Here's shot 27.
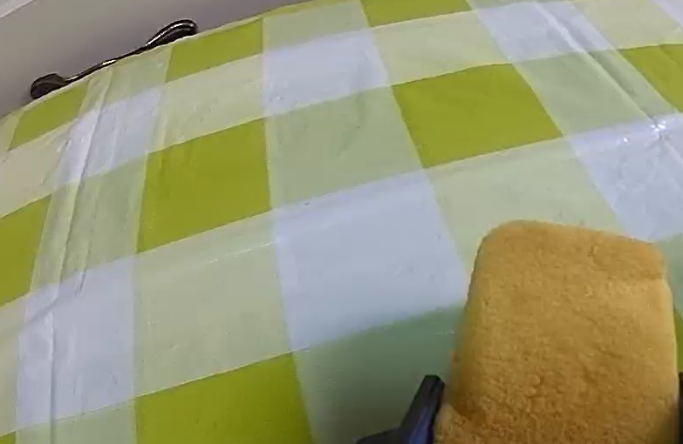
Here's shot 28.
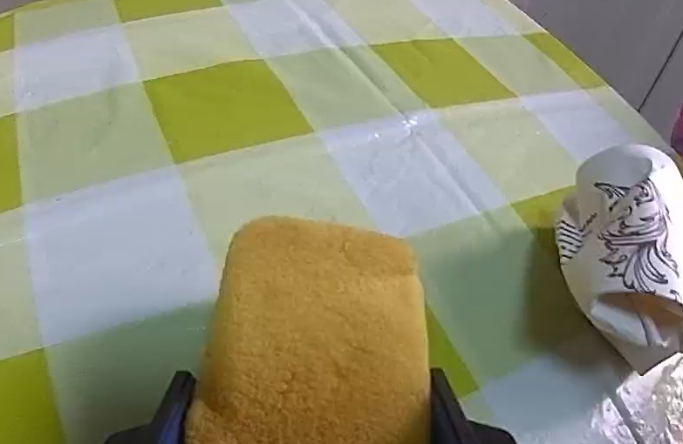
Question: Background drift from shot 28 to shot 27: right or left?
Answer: right

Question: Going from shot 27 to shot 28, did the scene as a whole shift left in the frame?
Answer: yes

